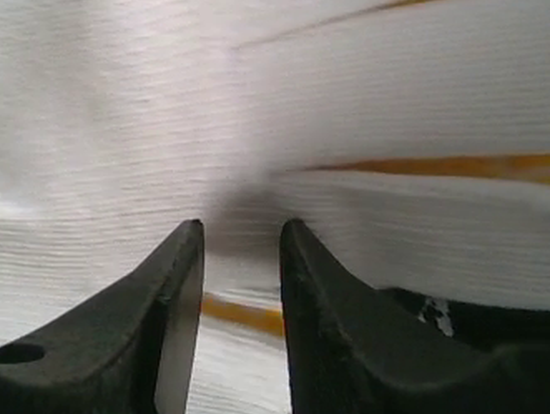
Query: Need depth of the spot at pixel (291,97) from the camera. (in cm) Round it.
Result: 14 centimeters
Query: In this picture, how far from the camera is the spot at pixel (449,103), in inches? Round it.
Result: 5 inches
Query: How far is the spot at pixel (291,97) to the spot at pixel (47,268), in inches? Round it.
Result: 4 inches
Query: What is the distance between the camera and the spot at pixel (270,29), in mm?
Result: 142 millimeters
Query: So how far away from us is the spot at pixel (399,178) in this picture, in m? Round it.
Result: 0.14 meters
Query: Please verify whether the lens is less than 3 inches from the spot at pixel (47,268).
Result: no
